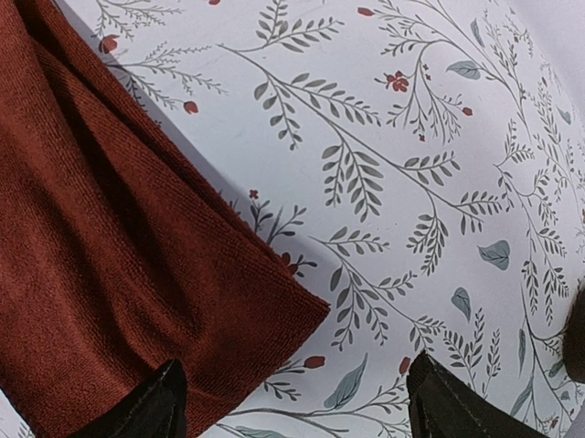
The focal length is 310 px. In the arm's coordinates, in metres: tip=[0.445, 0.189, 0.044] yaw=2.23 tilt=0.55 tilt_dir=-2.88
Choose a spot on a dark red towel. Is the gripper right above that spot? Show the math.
Dark red towel: at (131, 269)
Going straight down, the gripper lands at: (287, 358)
Error right in the picture ≈ -0.057 m
Error up in the picture ≈ 0.034 m
Picture right, in the arm's axes = (cos(yaw), sin(yaw)) = (cos(2.23), sin(2.23)) = (-0.612, 0.790)
Picture up, in the arm's axes = (-sin(yaw), cos(yaw)) = (-0.790, -0.612)
Move = error right * picture right + error up * picture up = -0.057 * (-0.612, 0.790) + 0.034 * (-0.790, -0.612) = (0.008, -0.066) m
Target = tip + move = (0.445, 0.189) + (0.008, -0.066) = (0.453, 0.123) m
Distance to move = sqrt(0.008^2 + (-0.066)^2) = 0.066 m
Lined up (within 0.02 m)? 0.066 >= 0.02, so no
